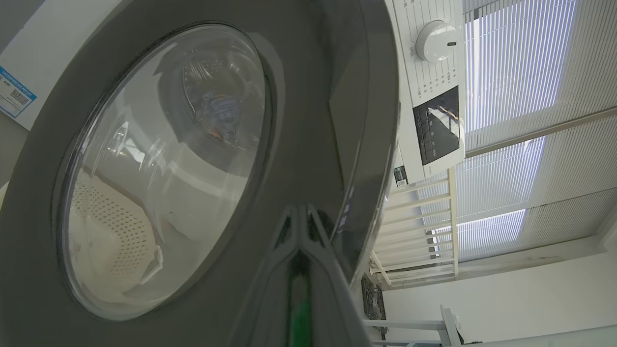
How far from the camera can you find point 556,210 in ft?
5.641

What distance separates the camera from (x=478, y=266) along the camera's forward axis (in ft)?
6.776

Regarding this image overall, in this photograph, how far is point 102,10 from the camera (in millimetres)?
299

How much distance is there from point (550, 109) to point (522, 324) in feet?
5.061

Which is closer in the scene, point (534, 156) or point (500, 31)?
point (500, 31)

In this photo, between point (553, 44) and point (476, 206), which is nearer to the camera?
point (553, 44)

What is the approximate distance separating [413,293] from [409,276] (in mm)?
150

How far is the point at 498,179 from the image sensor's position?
154.8cm

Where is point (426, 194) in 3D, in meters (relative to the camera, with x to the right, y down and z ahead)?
(0.739, 0.134, 1.513)

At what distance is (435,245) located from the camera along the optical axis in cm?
188.9

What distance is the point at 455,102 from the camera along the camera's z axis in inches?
15.01

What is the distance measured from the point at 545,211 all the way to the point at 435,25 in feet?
7.193

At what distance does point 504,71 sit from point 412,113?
3.699ft

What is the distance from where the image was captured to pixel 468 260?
2.144 meters

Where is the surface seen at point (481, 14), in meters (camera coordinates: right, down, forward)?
(0.732, -0.673, 0.972)

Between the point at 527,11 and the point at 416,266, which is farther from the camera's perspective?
the point at 416,266

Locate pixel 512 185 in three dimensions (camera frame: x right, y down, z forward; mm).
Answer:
(1355, 77, 1579)

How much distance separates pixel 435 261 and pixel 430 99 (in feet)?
6.751

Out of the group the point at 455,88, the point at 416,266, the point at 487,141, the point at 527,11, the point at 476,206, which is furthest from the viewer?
the point at 416,266

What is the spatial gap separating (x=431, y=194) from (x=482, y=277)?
3.671 ft

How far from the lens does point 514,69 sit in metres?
1.108

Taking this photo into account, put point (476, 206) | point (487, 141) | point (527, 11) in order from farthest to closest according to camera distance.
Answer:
point (476, 206) → point (487, 141) → point (527, 11)

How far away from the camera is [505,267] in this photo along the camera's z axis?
1.978 m
